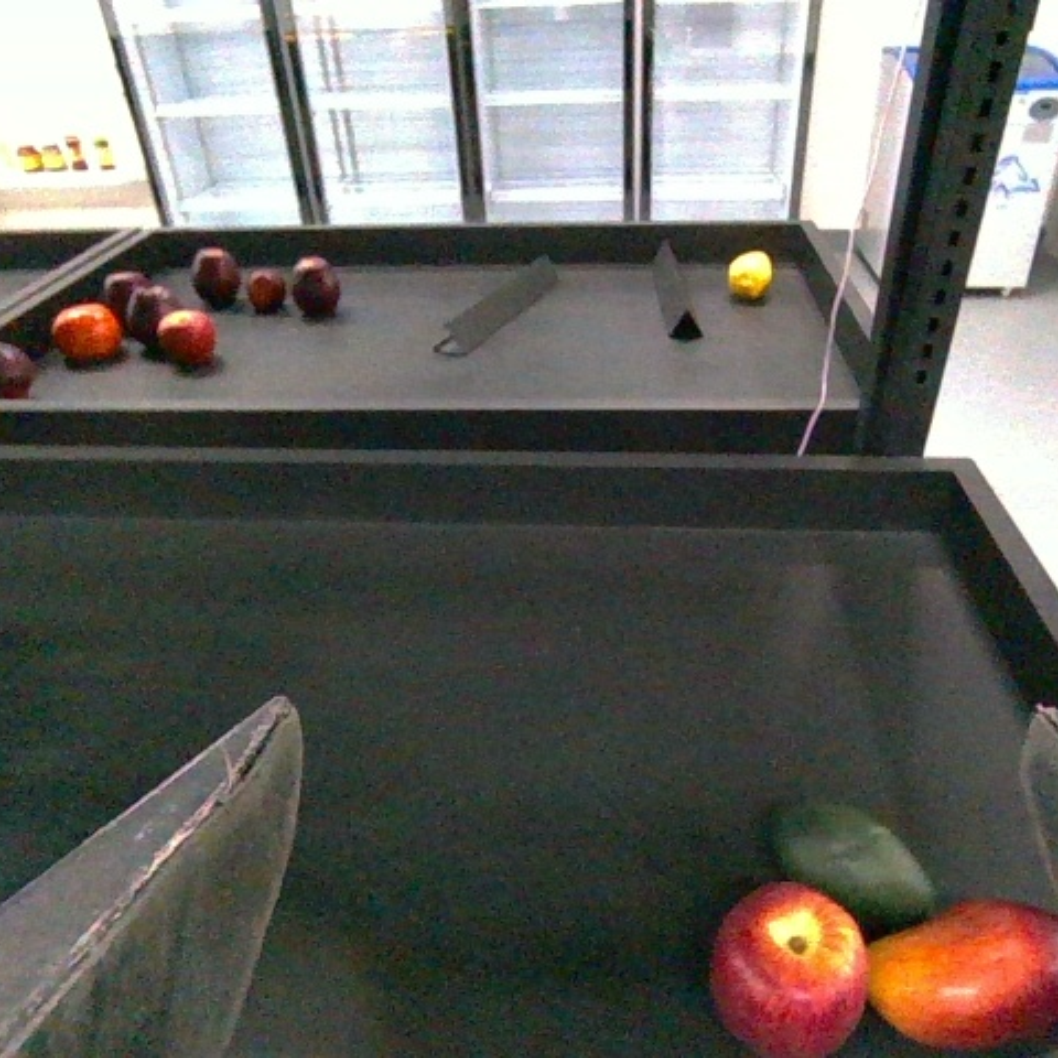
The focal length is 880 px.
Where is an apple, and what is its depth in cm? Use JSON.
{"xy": [787, 970], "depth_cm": 42.4}
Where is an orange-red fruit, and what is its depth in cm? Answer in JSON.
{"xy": [979, 970], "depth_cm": 43.5}
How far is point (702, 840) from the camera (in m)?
0.560
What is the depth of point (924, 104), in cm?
68.6
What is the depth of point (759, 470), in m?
0.826
